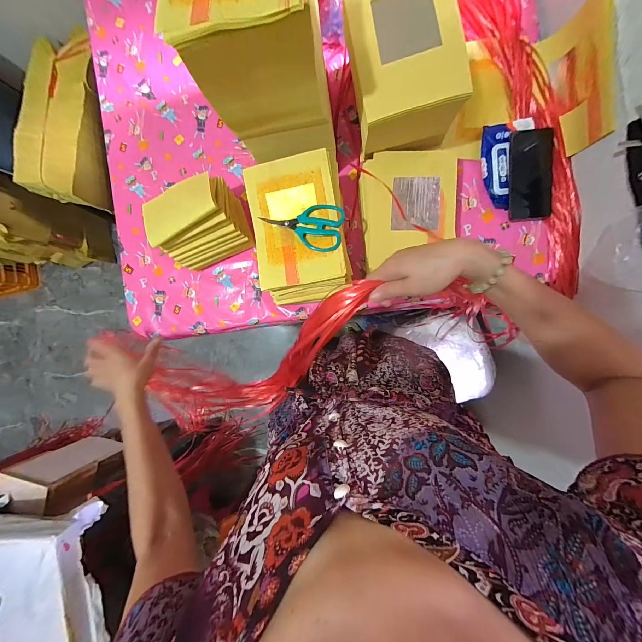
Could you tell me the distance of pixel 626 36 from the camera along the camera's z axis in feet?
1.460

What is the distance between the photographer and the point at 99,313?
1550 millimetres

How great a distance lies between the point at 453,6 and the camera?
1.391 feet

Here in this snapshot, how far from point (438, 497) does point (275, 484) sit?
0.123m

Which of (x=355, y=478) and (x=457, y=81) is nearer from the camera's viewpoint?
(x=355, y=478)

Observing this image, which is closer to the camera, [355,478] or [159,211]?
[355,478]

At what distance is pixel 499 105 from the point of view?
1.889 feet

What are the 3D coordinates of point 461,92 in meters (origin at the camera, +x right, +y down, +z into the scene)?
(0.211, -0.344, 0.426)

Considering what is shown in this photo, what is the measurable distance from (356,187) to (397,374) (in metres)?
0.419

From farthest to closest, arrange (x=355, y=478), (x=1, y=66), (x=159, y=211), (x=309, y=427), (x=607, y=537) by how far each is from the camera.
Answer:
(x=1, y=66) > (x=159, y=211) > (x=309, y=427) > (x=355, y=478) > (x=607, y=537)

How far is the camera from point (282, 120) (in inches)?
18.11

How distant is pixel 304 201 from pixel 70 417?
1.846 meters

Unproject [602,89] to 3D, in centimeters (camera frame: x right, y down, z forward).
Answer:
(47.4, -39.0, 47.8)

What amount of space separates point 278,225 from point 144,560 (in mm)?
509

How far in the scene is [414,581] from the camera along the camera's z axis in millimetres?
148

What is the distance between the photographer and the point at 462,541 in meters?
0.170

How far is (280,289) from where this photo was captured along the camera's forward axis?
20.56 inches

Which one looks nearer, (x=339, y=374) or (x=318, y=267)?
(x=339, y=374)

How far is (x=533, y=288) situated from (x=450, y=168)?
36.3 cm

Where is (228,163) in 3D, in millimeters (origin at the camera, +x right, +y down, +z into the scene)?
(-214, -365, 655)

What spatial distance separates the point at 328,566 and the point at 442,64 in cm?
62.0

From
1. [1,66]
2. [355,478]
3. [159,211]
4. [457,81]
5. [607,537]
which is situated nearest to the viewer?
[607,537]

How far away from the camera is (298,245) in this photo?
518 millimetres
